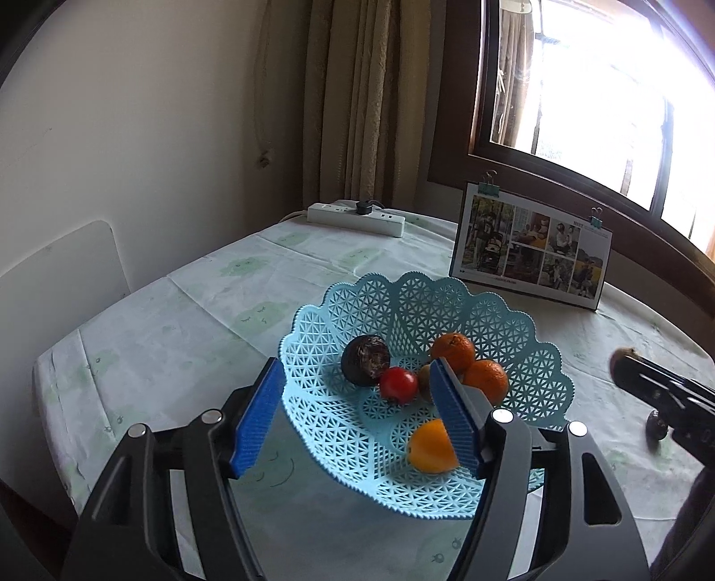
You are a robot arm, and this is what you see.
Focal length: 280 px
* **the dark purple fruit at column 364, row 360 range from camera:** 20 centimeters.
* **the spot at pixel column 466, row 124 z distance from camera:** 66 centimeters.
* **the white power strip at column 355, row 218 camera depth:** 50 centimeters.
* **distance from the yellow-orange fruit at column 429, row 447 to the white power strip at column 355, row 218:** 43 centimeters.
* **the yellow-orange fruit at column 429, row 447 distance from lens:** 14 centimeters.
